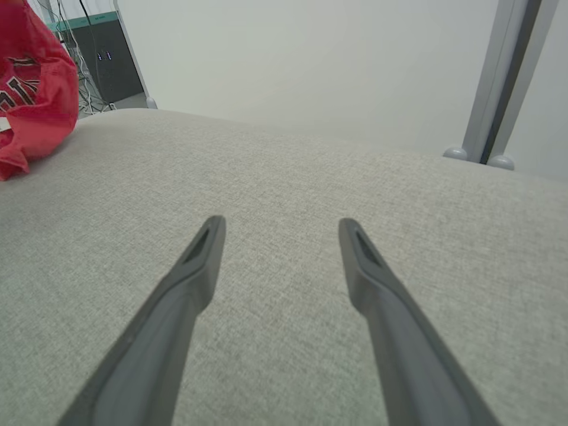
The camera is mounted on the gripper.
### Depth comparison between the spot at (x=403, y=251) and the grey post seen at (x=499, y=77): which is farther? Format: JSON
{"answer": "grey post seen at (x=499, y=77)"}

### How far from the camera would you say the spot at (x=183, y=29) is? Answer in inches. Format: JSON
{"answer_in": 30}

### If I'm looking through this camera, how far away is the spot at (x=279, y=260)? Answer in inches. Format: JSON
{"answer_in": 7}

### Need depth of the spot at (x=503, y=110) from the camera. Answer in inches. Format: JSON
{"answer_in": 17}

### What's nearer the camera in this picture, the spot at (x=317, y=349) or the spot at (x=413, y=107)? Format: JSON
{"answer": "spot at (x=317, y=349)"}

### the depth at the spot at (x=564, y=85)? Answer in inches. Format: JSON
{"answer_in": 15}

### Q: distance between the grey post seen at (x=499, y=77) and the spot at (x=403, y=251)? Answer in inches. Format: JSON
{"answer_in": 17}

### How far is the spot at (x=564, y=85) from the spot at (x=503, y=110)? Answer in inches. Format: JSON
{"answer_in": 3}

